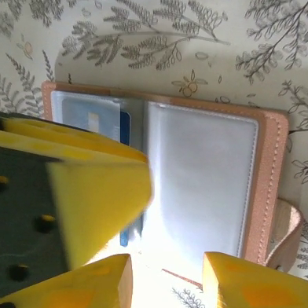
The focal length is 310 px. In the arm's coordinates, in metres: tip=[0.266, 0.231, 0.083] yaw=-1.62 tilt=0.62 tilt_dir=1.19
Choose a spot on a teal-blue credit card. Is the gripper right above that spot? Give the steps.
Teal-blue credit card: at (113, 123)
Going straight down, the gripper lands at: (243, 195)
Error right in the picture ≈ -0.074 m
Error up in the picture ≈ 0.029 m
Picture right, in the arm's axes = (cos(yaw), sin(yaw)) = (cos(-1.62), sin(-1.62)) = (-0.049, -0.999)
Picture up, in the arm's axes = (-sin(yaw), cos(yaw)) = (0.999, -0.049)
Move = error right × picture right + error up × picture up = -0.074 × (-0.049, -0.999) + 0.029 × (0.999, -0.049) = (0.033, 0.073) m
New position = tip + move = (0.266, 0.231) + (0.033, 0.073) = (0.299, 0.304) m
Distance to move = √(0.033² + 0.073²) = 0.080 m
Lined up (within 0.02 m)? 0.080 ≥ 0.02, so no
